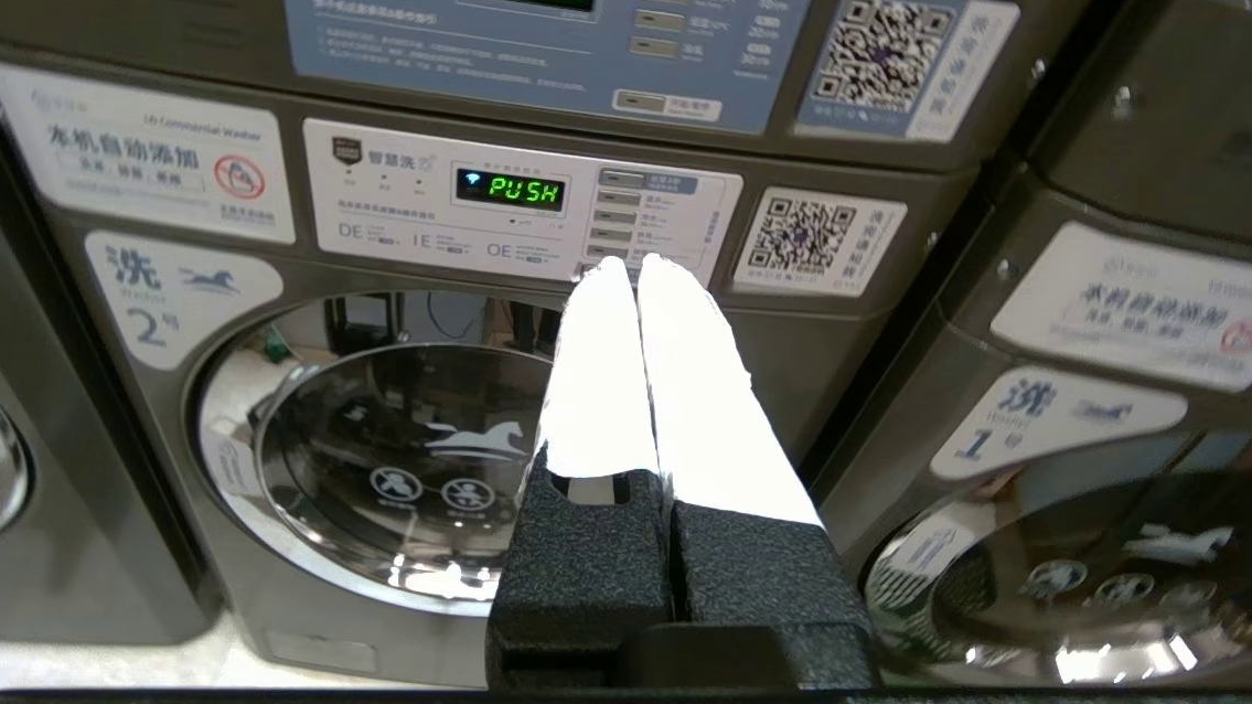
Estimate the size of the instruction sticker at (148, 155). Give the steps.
Physical size ≈ 18.7 cm
Edge pixels: (10, 128), (286, 183)
Size in pixels = √((286 - 10)² + (183 - 128)²) = 281 px
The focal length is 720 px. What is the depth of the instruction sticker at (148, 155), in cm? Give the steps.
Distance = focal length × physical size / size in pixels = 720 × 18.7 / 281 = 47.9 cm
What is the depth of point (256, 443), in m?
0.698
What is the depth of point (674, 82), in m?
0.421
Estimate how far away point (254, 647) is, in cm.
107.6
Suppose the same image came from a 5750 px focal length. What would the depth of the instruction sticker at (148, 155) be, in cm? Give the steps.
Distance = focal length × physical size / size in pixels = 5750 × 18.7 / 281 = 382.7 cm
